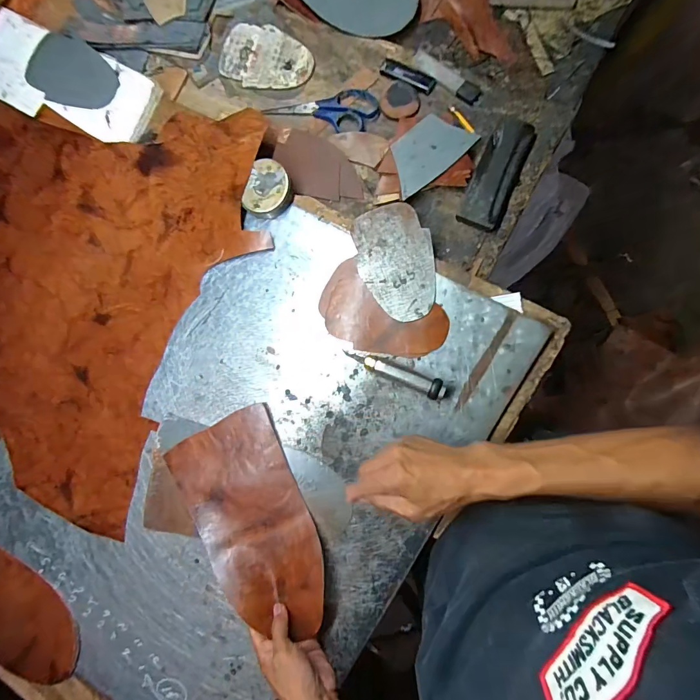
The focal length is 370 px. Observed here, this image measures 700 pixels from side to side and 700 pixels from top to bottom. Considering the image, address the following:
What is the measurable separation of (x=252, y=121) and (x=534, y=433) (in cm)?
122.9

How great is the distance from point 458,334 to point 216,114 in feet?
1.676

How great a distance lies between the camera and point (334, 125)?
539 mm

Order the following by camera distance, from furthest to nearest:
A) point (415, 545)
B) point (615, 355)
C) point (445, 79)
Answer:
point (615, 355)
point (445, 79)
point (415, 545)

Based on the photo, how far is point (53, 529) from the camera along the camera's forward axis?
1.795 ft

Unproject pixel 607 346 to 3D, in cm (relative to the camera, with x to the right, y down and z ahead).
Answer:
(86.5, -1.2, 127.3)

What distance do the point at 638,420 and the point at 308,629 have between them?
1218 millimetres

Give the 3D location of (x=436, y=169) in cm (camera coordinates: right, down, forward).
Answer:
(11.7, -24.6, 50.0)

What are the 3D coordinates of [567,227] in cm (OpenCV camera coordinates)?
(71.2, -40.7, 123.6)

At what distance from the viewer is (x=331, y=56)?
1.810 ft

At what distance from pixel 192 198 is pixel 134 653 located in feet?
2.206

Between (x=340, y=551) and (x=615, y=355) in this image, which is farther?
(x=615, y=355)

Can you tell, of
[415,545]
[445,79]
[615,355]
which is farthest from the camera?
[615,355]

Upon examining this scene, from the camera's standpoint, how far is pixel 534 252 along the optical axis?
4.116 feet

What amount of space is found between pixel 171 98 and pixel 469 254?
0.538m

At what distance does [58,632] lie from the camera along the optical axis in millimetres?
536

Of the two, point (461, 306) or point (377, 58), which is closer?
point (461, 306)

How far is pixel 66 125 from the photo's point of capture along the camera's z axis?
0.553m

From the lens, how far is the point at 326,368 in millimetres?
503

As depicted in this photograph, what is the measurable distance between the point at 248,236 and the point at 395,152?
23.5cm

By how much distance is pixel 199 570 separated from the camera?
51.5 cm

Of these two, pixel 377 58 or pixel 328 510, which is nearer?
pixel 328 510

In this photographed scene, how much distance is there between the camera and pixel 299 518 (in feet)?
1.617
